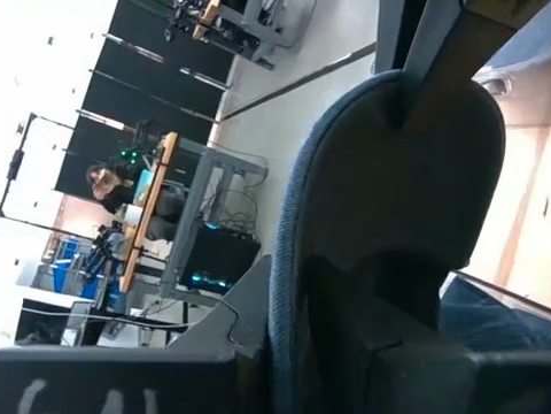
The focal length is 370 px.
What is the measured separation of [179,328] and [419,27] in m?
3.674

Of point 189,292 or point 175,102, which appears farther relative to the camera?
point 175,102

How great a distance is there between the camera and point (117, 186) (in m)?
3.052

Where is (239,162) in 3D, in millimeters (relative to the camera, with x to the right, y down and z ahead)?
(-306, -368, 3106)

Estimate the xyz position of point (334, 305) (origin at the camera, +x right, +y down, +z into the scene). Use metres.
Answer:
(0.012, 0.021, 0.079)

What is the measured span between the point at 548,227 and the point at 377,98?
226mm

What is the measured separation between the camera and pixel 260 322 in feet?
0.218

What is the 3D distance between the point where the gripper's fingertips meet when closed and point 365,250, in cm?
2.7

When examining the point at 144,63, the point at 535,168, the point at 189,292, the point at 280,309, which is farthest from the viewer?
the point at 144,63

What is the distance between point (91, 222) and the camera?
14.074 ft

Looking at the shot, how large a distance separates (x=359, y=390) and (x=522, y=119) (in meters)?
0.314

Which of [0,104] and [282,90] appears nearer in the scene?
[282,90]

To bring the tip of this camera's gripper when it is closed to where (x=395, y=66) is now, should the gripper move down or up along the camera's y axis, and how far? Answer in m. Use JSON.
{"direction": "up", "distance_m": 0.061}

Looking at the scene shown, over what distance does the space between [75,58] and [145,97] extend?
2.818ft

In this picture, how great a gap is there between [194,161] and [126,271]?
1008 millimetres

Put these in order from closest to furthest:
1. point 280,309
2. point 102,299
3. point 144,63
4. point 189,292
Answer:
point 280,309
point 189,292
point 102,299
point 144,63

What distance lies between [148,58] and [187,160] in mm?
2240

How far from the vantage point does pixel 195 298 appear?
2.896 m

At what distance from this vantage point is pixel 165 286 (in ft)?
9.162

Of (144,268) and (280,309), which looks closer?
(280,309)

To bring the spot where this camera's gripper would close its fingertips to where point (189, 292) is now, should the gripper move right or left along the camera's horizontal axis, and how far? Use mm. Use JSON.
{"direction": "left", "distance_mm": 676}

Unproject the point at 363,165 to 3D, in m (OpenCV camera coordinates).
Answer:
(0.026, -0.012, 0.111)

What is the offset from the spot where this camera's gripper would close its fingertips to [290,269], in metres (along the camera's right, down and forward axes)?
(-0.004, -0.007, -0.033)

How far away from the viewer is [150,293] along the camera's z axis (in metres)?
2.881

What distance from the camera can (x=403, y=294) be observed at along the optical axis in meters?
0.140

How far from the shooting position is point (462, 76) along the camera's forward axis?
4.04 inches

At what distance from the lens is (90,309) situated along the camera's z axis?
3136mm
